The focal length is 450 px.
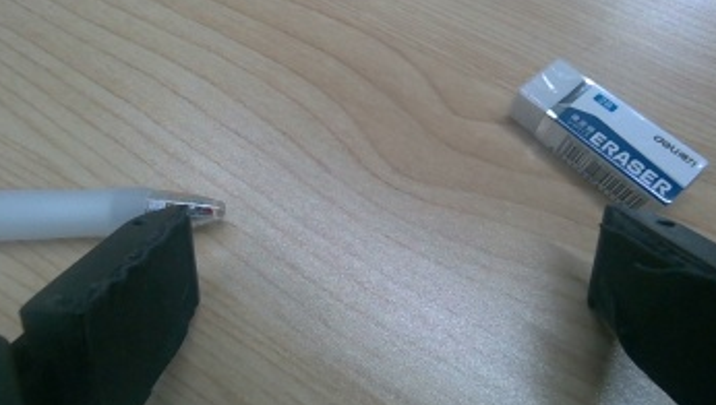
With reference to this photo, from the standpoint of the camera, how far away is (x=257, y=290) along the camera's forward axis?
102 millimetres

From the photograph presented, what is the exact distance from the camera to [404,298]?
3.98 inches

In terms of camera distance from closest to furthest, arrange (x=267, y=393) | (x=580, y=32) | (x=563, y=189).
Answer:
(x=267, y=393), (x=563, y=189), (x=580, y=32)

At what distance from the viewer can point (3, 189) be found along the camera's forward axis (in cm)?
10.4

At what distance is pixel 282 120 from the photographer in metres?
0.123

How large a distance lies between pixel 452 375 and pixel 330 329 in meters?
0.027

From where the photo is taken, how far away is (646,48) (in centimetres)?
13.6

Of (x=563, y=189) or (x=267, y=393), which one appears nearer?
(x=267, y=393)

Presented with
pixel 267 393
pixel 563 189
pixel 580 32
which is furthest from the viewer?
pixel 580 32

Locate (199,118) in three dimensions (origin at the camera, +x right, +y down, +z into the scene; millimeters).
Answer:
(-44, -23, 123)

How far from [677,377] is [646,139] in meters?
0.061

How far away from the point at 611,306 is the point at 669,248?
0.055 ft

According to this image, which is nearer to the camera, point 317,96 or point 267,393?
point 267,393

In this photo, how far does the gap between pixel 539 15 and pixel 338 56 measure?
66 millimetres

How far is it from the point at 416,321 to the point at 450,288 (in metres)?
0.011

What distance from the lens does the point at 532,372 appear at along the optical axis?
94 millimetres

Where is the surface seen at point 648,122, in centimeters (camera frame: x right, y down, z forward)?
(7.2, -2.0, 11.2)

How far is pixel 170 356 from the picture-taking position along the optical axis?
0.077m

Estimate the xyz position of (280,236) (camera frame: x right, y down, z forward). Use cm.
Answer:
(-1.9, 0.8, 10.7)

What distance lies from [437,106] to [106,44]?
0.102 metres

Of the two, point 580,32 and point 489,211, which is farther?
point 580,32

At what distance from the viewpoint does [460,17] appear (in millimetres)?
142

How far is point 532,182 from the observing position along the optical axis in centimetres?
11.4
